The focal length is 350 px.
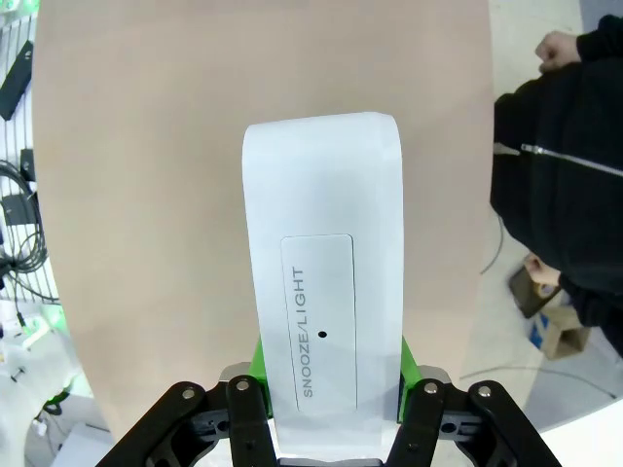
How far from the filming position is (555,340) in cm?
134.9

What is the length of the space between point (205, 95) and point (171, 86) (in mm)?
44

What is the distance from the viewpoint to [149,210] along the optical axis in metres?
0.40

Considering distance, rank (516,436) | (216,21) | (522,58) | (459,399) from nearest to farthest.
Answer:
(516,436)
(459,399)
(216,21)
(522,58)

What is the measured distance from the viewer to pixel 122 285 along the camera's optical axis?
42.3 cm

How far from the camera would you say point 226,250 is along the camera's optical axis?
1.357 feet

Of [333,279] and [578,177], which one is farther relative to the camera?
[578,177]

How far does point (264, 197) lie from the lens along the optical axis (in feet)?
0.31

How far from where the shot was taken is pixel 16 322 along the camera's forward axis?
0.56 m

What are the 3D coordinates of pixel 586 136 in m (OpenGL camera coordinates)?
(0.335, 0.127, -0.325)

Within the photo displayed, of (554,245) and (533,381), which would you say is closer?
(554,245)

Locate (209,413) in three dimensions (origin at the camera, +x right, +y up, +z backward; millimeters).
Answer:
(-30, -51, -93)

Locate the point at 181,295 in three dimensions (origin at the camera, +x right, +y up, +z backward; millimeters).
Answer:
(-167, -70, -430)

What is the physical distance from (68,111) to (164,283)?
0.852 feet

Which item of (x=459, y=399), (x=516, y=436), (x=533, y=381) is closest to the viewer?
(x=516, y=436)

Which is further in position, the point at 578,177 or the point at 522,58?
the point at 522,58

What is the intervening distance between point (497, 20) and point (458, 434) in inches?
60.75

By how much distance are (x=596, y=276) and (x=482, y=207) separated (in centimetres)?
19.0

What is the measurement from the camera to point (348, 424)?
11.1 centimetres

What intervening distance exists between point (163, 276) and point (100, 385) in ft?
0.84

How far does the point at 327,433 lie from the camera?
0.11m

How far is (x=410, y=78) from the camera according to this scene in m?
0.36

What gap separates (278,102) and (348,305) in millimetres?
320
